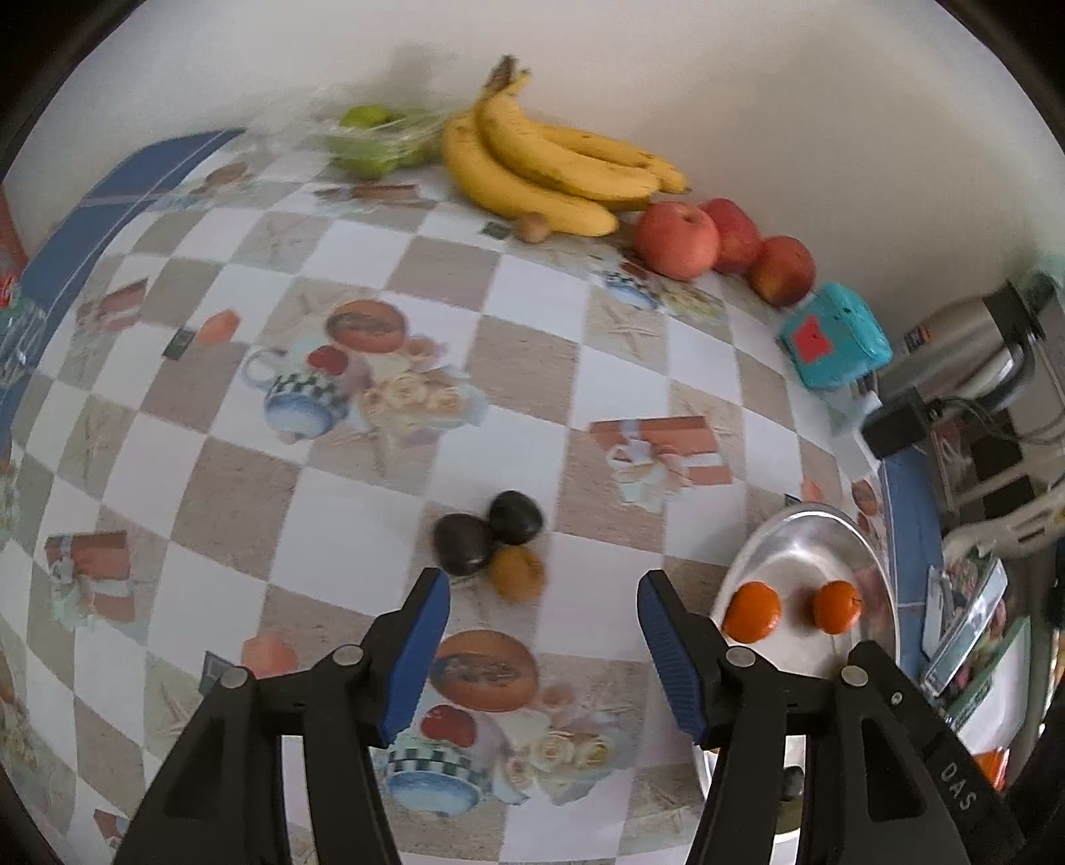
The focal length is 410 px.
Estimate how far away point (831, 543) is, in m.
0.244
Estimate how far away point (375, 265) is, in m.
0.234
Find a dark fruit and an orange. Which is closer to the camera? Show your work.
Dark fruit: at (516, 521), depth ≈ 18.3 cm
Orange: at (837, 602), depth ≈ 21.5 cm
Comparison: 18.3 < 21.5
Closer: dark fruit
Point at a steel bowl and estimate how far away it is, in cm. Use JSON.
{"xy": [804, 547], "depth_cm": 24.6}
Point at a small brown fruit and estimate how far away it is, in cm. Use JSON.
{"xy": [530, 226], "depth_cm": 26.3}
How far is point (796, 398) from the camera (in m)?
0.312
